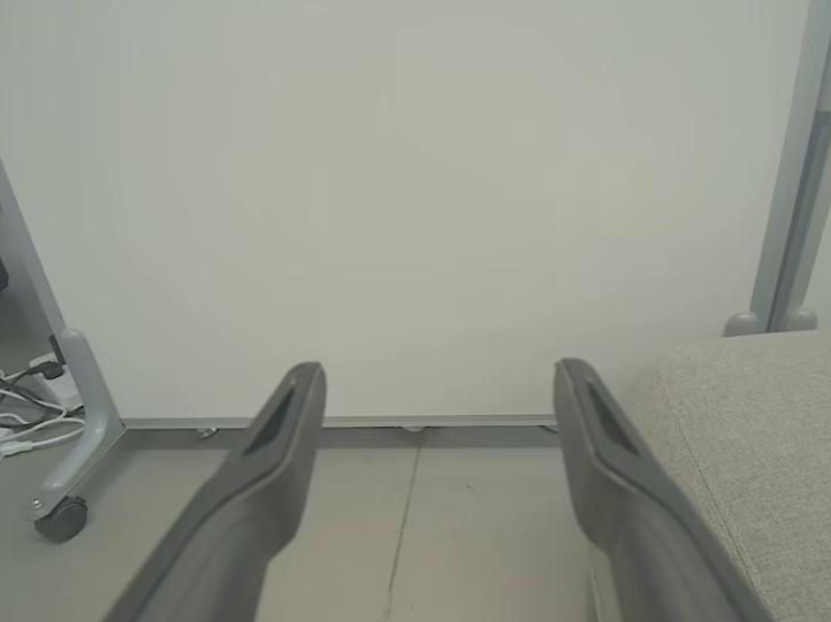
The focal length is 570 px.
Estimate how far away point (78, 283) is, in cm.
79.0
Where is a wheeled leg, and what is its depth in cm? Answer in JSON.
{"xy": [55, 511], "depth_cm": 76.9}
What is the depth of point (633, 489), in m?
0.077
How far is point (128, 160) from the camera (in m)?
0.700
